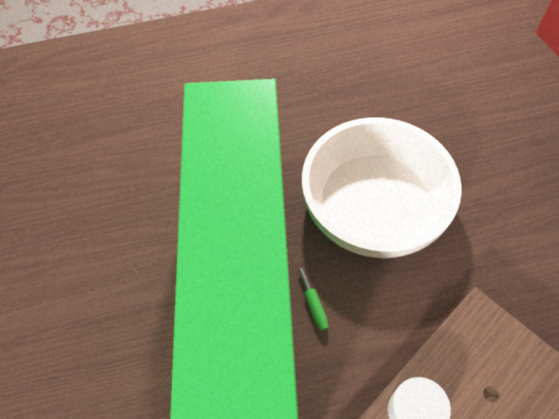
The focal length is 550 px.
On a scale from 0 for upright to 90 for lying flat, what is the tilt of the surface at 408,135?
Roughly 6 deg.
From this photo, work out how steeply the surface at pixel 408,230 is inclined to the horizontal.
Roughly 0 deg.
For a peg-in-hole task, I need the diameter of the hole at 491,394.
Roughly 1.0 cm.
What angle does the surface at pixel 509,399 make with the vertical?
Roughly 90 deg.
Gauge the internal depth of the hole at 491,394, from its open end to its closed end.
Roughly 0.3 cm.
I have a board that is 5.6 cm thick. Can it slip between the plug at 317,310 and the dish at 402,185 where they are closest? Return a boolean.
False
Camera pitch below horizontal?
Roughly 60 deg.
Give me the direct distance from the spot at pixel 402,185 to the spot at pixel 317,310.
Roughly 12.3 cm.
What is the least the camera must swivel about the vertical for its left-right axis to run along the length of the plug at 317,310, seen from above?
Roughly 71 deg.
